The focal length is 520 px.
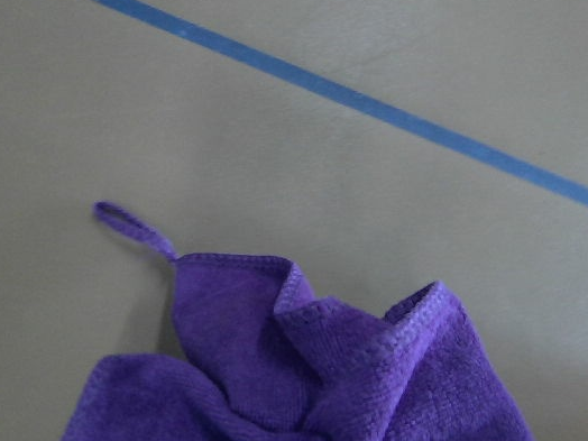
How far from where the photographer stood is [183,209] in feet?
0.80

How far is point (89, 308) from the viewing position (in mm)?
227

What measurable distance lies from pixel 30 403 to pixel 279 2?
227 millimetres

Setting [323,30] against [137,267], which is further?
[323,30]

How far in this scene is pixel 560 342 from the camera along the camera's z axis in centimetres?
25.4

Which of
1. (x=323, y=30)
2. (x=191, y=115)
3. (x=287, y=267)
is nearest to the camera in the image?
(x=287, y=267)

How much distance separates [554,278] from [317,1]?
0.19 metres

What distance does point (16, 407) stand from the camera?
21.2 centimetres

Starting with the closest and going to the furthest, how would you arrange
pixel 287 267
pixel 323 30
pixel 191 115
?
pixel 287 267, pixel 191 115, pixel 323 30

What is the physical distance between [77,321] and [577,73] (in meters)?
0.29

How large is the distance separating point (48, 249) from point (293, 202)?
113mm

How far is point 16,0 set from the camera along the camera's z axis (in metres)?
0.26

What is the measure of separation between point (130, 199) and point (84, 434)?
0.334ft

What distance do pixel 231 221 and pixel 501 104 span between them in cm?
16.0

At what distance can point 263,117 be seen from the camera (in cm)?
26.1

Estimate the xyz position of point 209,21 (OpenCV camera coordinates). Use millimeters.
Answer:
(-44, -104, 270)

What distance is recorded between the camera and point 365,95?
0.27 m

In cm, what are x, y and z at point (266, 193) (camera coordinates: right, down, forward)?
(-1.3, -1.3, 25.2)

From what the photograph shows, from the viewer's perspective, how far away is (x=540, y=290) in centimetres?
25.9

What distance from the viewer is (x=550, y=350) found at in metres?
0.25

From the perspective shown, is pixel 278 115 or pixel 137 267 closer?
pixel 137 267

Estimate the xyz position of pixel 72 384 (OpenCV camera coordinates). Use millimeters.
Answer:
(-93, 69, 218)

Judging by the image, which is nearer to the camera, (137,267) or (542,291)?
(137,267)
